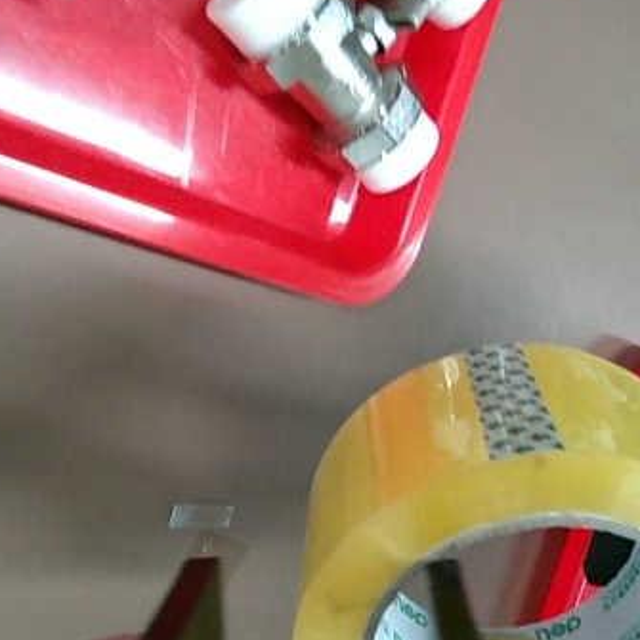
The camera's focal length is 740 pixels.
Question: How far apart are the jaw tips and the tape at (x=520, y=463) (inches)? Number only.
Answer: 2.1

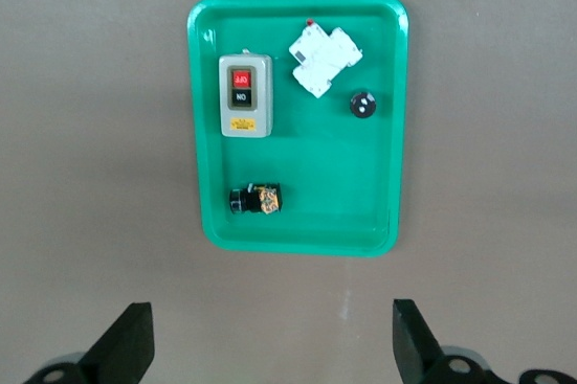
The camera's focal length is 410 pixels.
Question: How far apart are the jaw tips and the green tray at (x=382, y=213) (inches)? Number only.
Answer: 15.6

